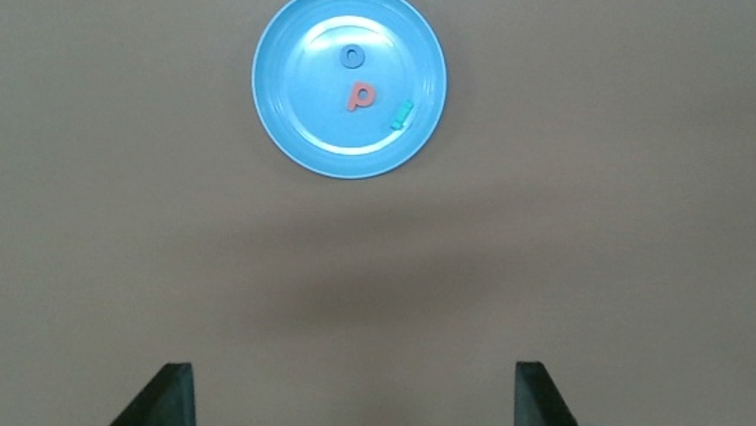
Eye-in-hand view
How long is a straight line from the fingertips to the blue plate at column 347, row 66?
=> It's 44.3 cm.
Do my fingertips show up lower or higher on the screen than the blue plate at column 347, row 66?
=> In the 2D image, the fingertips appear lower than the blue plate at column 347, row 66.
